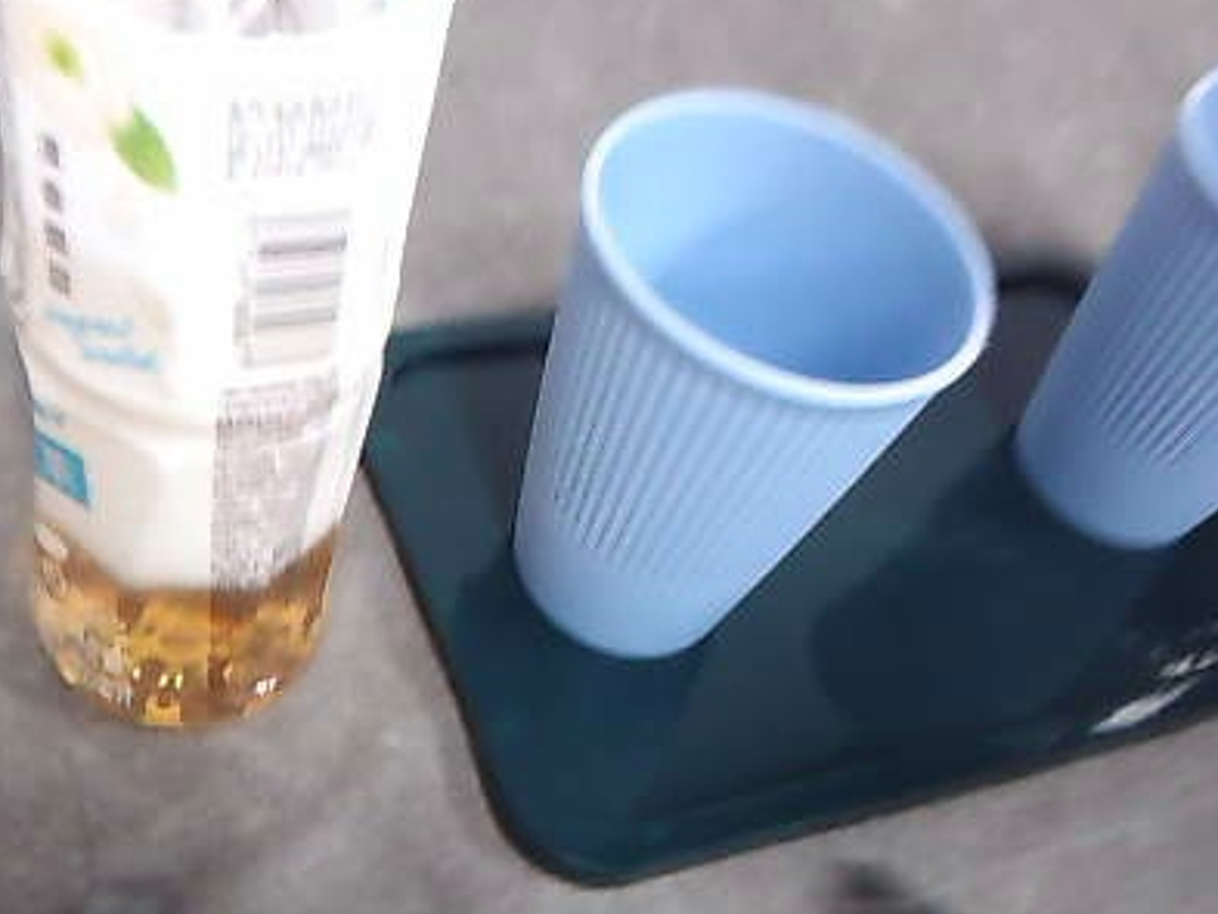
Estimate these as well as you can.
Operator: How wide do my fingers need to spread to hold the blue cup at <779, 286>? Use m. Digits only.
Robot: 0.072
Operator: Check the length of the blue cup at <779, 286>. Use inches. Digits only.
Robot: 4.6
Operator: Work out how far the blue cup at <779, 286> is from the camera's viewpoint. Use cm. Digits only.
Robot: 31.6
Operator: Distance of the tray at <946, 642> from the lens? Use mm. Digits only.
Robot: 360
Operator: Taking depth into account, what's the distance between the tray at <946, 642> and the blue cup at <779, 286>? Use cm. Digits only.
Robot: 10.7
